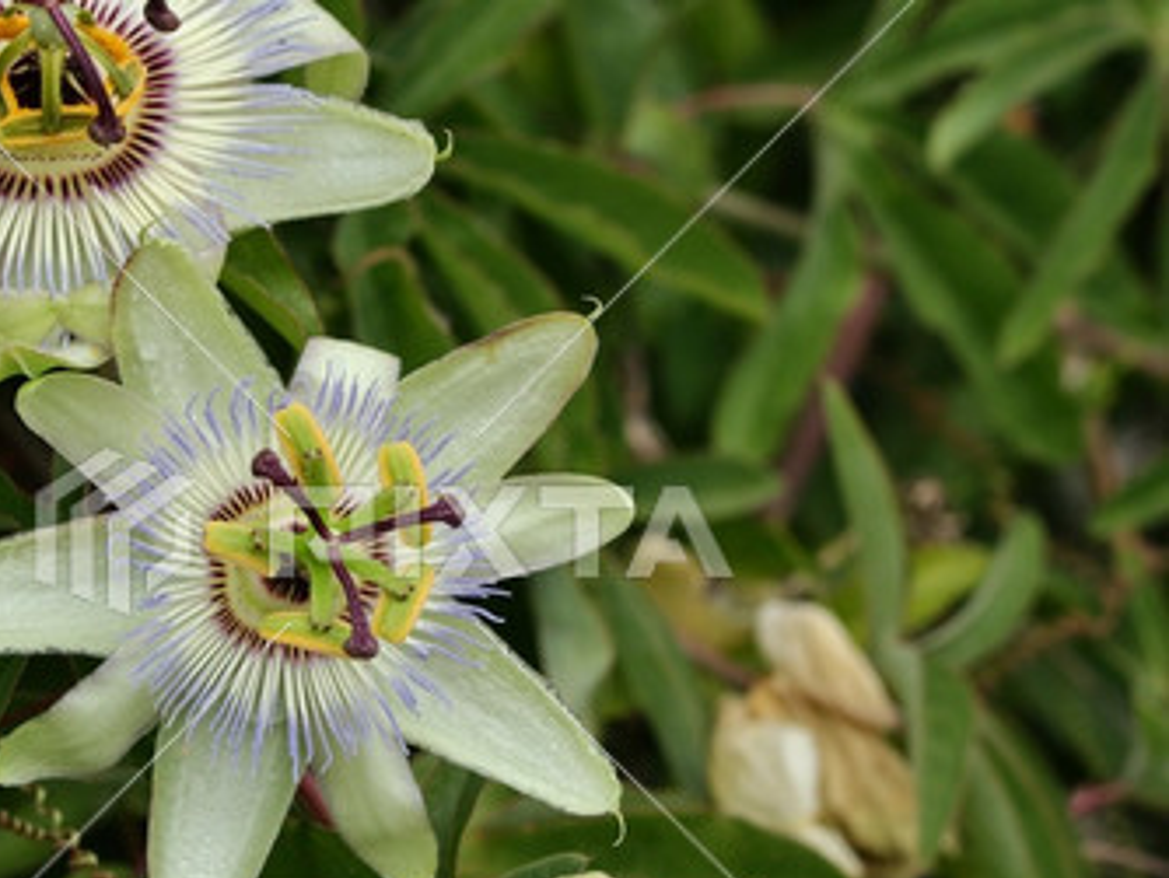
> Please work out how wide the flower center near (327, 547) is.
2.5 cm.
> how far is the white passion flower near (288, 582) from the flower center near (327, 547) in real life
1.7 cm.
